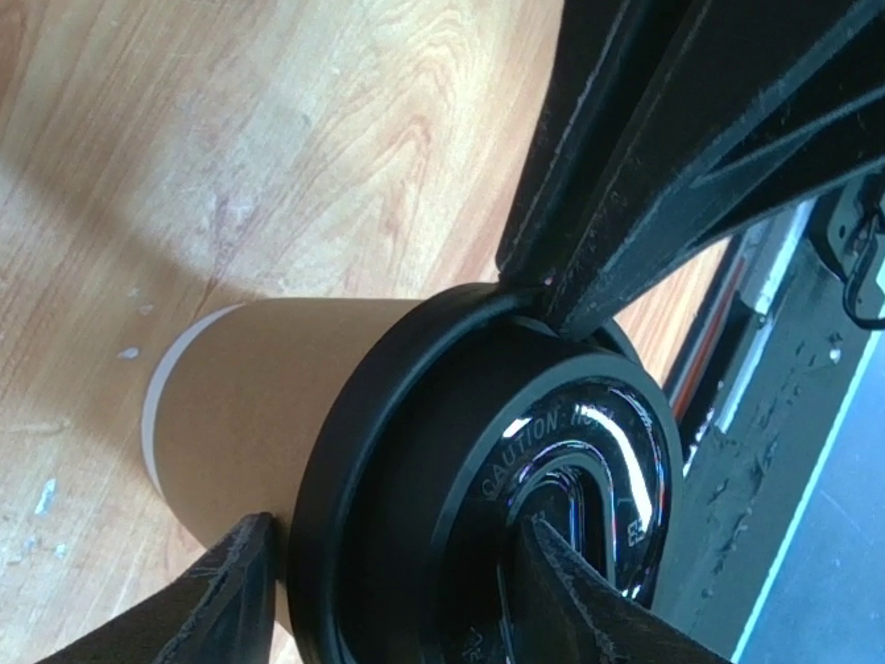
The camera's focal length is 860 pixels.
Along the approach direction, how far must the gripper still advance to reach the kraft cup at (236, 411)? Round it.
0.03m.
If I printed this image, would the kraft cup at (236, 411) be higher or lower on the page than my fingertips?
Higher.
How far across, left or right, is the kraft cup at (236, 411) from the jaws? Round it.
0.03m left.
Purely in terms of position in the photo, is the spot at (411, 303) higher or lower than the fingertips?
Higher.
